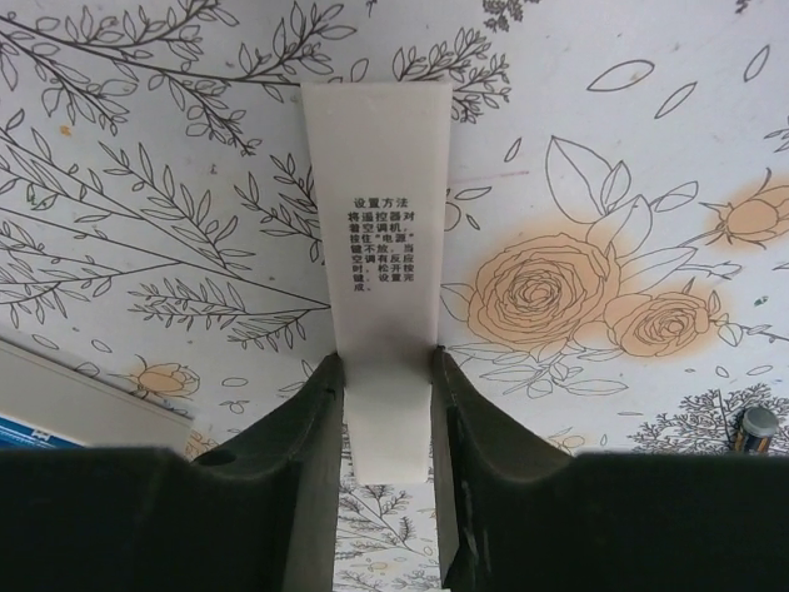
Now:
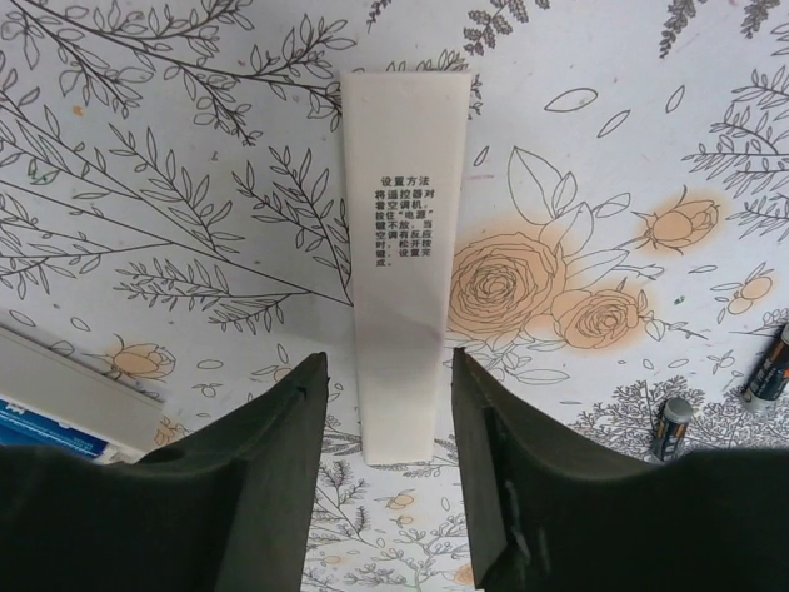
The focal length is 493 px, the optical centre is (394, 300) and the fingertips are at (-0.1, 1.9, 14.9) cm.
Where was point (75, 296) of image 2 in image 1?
[92, 318]
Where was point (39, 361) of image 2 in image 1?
[64, 384]
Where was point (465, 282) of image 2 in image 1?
[502, 290]
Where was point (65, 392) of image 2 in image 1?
[91, 415]
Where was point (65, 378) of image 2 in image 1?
[91, 400]
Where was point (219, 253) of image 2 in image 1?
[230, 271]
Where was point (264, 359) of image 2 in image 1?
[289, 376]
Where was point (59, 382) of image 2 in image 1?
[85, 405]
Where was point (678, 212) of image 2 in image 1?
[759, 200]
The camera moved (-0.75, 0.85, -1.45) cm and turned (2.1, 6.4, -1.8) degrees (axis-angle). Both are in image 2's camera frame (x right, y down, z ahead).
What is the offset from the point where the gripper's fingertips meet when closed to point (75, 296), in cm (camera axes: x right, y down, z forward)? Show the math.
Match in image 1: (92, 318)
Lens distortion: small
Corrected for the turn = (92, 318) rotated by (-2.1, -6.4, 1.8) degrees = (9, 327)
Parallax in x = 9 - 75 = -66 px
Pixels from centre = 9 - 394 = -385 px
Depth = (focal length · move right - pixels from centre · move ahead) / parallax = (493 · (-0.75) - (-385) · (-1.45)) / (-66) = (-369.75 - 558.25) / (-66) = -928 / (-66) = 14.1 cm
Right of the camera = (x - centre x) · depth / focal length = (75 - 394) · 14.1 / 493 = -9.1 cm
Down from the camera = (y - centre y) · depth / focal length = (296 - 300) · 14.1 / 493 = -0.1 cm
From the fingertips = (right, down, depth) - fingertips = (-9.1, -0.1, 14.1) - (-0.1, 1.9, 14.9) = (-9.0, -2.0, -0.8) cm
Would the fingertips close on that exact spot? no
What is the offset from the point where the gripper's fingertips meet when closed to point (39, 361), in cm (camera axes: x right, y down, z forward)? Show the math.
Match in image 1: (64, 384)
Lens distortion: small
Corrected for the turn = (64, 384) rotated by (-2.1, -6.4, 1.8) degrees = (-28, 399)
Parallax in x = -28 - 39 = -67 px
Pixels from centre = -28 - 394 = -422 px
Depth = (focal length · move right - pixels from centre · move ahead) / parallax = (493 · (-0.75) - (-422) · (-1.45)) / (-67) = (-369.75 - 611.9) / (-67) = -981.65 / (-67) = 14.7 cm
Right of the camera = (x - centre x) · depth / focal length = (39 - 394) · 14.7 / 493 = -10.6 cm
Down from the camera = (y - centre y) · depth / focal length = (361 - 300) · 14.7 / 493 = 1.8 cm
From the fingertips = (right, down, depth) - fingertips = (-10.6, 1.8, 14.7) - (-0.1, 1.9, 14.9) = (-10.5, -0.1, -0.2) cm
Would the fingertips close on that exact spot? no
